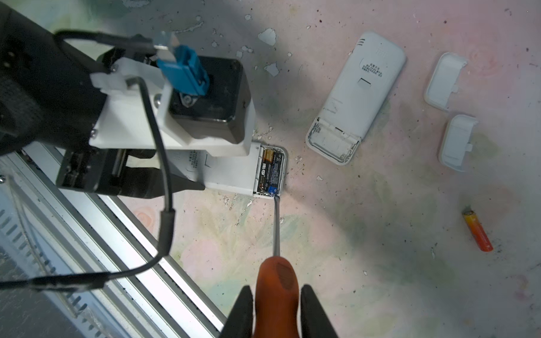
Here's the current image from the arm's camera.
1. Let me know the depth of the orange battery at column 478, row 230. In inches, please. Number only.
8.3
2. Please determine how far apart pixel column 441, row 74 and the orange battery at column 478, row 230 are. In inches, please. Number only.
6.6
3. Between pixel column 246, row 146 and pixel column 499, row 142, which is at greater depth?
pixel column 499, row 142
